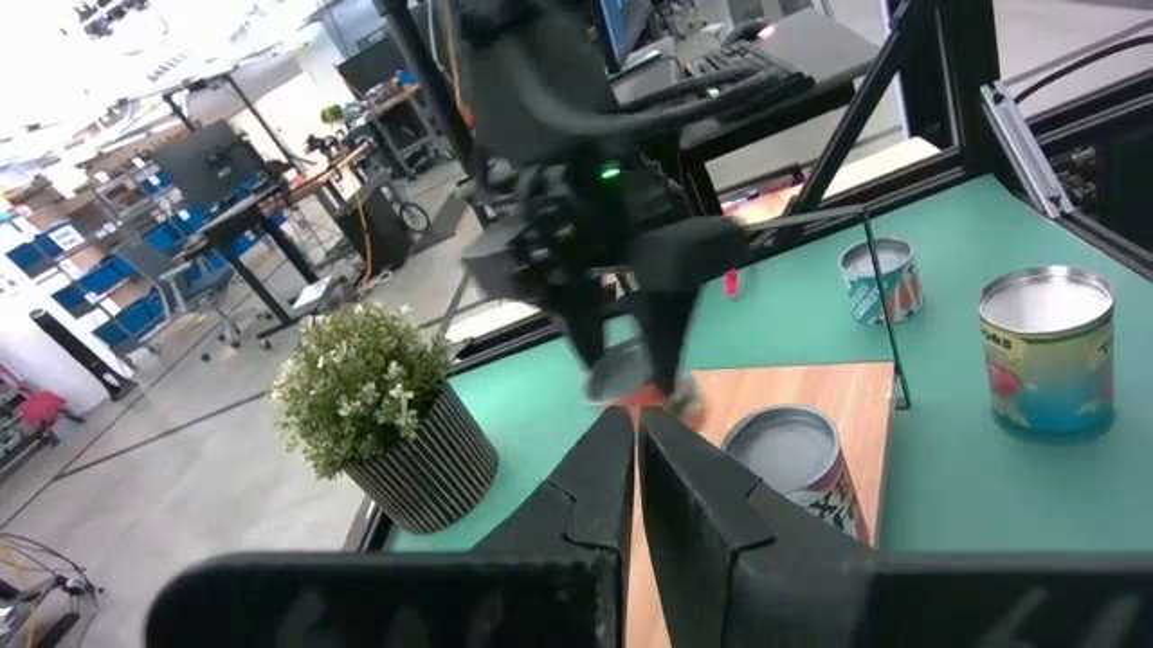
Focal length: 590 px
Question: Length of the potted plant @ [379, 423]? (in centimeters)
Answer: 22.9 centimeters, roughly.

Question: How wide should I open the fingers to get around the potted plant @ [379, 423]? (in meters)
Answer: Just about 0.150 meters.

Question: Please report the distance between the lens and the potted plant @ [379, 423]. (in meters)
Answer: About 0.522 meters.

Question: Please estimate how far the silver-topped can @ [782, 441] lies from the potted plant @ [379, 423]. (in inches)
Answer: Roughly 13.9 inches in a straight line.

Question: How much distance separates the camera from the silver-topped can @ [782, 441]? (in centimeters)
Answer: 32.8 centimeters, roughly.

